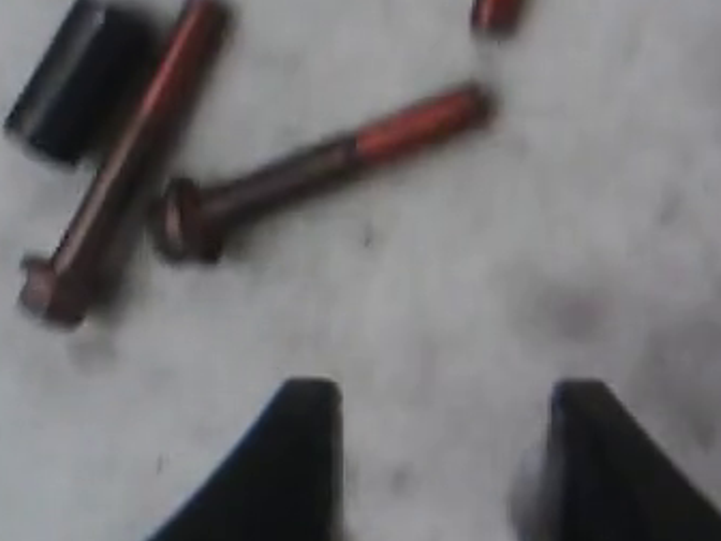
**i need the depth for the surface at column 307, row 127
[A] 220 millimeters [B] 414 millimeters**
A

**Tell me the distance from the viewpoint to the slanted bolt at column 320, row 172.
[A] 805 millimeters [B] 212 millimeters [C] 413 millimeters**
B

**How far away from the viewer does the surface at column 305, row 351 sit?
[A] 222 millimeters [B] 117 millimeters [C] 62 millimeters [D] 422 millimeters**
A

**How far does the camera sit from the surface at column 440, row 106?
[A] 305 millimeters [B] 204 millimeters [C] 136 millimeters**
B

**What's the distance between the surface at column 307, row 127 and the slanted bolt at column 320, row 172?**
13 millimeters

**How far is the surface at column 269, row 11 from where the picture was taken?
[A] 222 millimeters [B] 104 millimeters [C] 471 millimeters**
A

